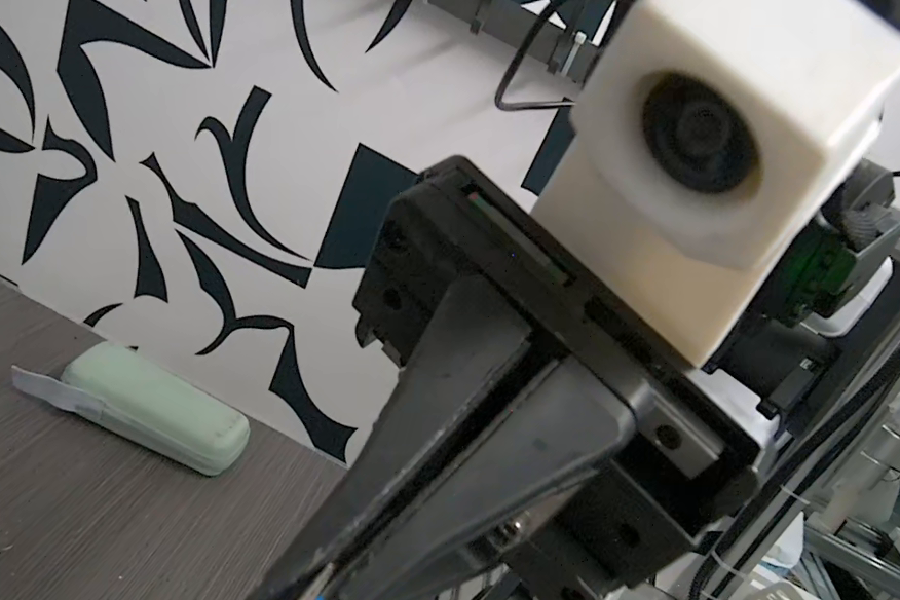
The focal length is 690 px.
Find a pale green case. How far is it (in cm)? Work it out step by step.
Location: (112, 385)
Edge pixels: (66, 366), (244, 446)
Size in pixels = √((244 - 66)² + (446 - 366)²) = 195 px
Real size ≈ 17.7 cm
Depth = focal length × real size / size in pixels = 690 × 17.7 / 195 = 62.6 cm
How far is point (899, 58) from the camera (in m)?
0.08
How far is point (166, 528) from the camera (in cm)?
58.2
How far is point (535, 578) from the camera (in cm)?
17.9
